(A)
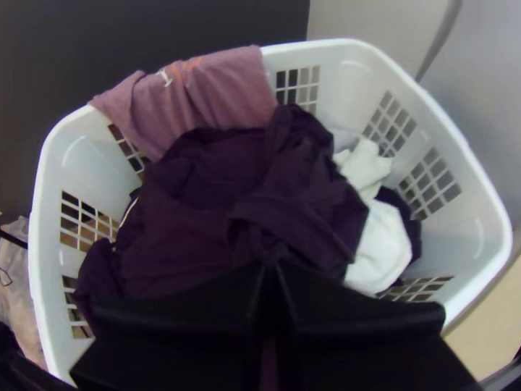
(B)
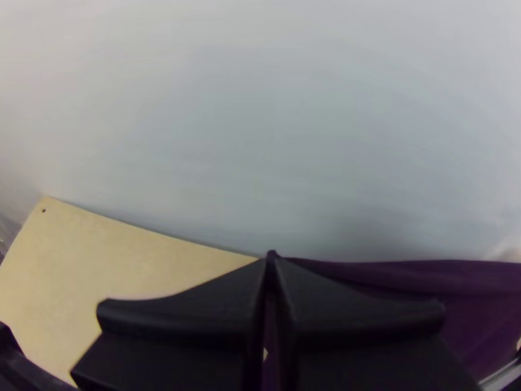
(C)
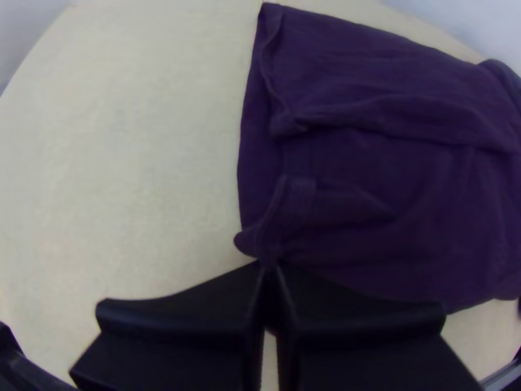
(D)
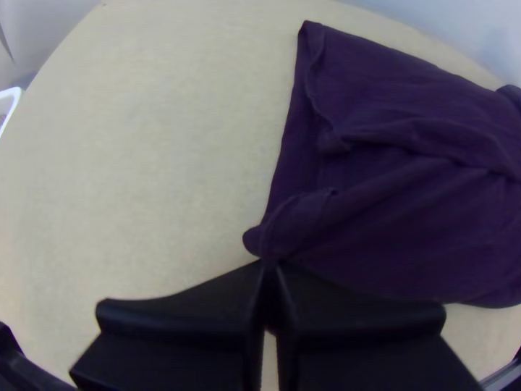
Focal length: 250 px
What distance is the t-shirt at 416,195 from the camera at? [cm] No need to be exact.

Around 16 cm.

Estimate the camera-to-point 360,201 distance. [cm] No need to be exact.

Around 15 cm.

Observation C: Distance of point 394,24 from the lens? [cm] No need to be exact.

Around 26 cm.

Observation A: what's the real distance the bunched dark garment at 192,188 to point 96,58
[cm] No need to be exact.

Around 75 cm.

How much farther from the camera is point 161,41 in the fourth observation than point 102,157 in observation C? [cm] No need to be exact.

7 cm.

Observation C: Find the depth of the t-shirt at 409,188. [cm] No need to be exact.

Around 16 cm.

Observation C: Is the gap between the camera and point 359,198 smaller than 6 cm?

Nope.

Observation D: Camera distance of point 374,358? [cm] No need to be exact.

Around 3 cm.

